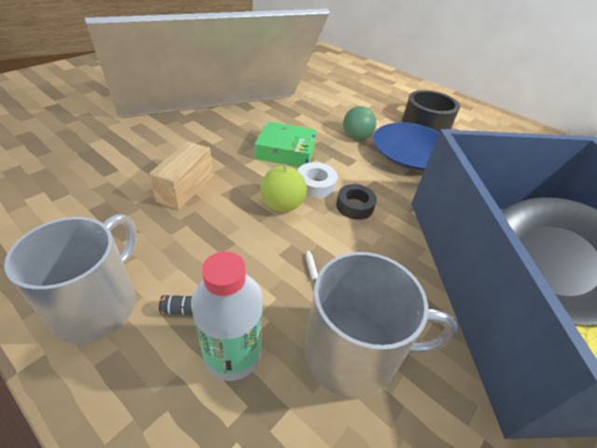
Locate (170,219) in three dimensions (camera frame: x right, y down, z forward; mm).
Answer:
(-163, -5, 459)

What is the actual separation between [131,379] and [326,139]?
1.514 ft

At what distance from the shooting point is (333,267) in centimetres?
31.3

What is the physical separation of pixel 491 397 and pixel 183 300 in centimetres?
30.0

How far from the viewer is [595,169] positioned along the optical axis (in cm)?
43.8

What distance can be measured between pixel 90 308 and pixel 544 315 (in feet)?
1.187

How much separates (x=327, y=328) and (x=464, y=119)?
61.7 centimetres

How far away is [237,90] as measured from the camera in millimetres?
652

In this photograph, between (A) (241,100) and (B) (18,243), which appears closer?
(B) (18,243)

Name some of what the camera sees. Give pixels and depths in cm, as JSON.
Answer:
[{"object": "ball", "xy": [359, 122], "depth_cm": 58.9}, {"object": "bottle", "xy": [228, 316], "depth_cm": 25.8}, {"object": "bowl", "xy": [406, 144], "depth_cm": 62.6}]

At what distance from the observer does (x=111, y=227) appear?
0.345 m

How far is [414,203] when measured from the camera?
50.6cm

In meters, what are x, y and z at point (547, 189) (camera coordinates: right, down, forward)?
(0.343, -0.047, 0.498)

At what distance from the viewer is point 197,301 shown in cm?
26.6

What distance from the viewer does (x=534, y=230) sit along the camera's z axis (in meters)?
0.402

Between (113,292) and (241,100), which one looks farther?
(241,100)

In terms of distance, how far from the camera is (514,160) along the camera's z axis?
1.509ft

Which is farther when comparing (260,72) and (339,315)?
(260,72)
